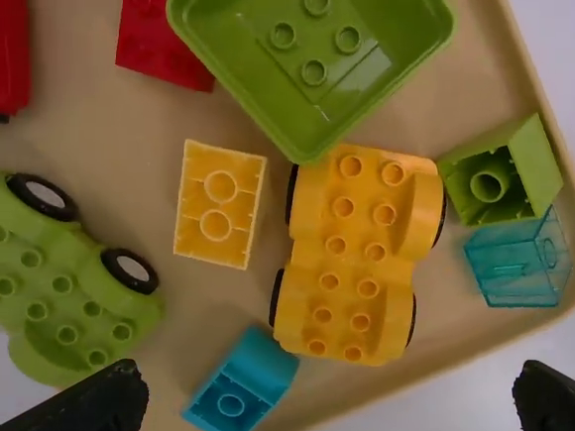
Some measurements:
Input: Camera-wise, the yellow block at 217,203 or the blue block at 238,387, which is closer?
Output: Should be the yellow block.
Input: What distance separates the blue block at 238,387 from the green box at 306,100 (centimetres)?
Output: They're about 13.4 centimetres apart.
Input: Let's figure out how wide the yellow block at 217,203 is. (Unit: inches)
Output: Somewhere near 1.3 inches.
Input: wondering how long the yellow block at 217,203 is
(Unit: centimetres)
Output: 4.7 centimetres or so.
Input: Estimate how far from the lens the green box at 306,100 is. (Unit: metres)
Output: The camera is 0.146 metres from the green box at 306,100.
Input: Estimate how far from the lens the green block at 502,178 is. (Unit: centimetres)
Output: I'd say 14.6 centimetres.
